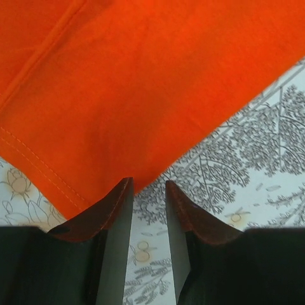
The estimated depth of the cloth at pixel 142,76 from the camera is 133 millimeters.
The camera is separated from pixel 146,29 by 124 millimeters.
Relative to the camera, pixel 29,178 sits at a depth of 153 millimeters.
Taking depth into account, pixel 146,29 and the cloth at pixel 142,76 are 23 millimeters apart.
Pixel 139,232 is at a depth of 184 millimeters.
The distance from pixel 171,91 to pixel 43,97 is 72 millimeters.
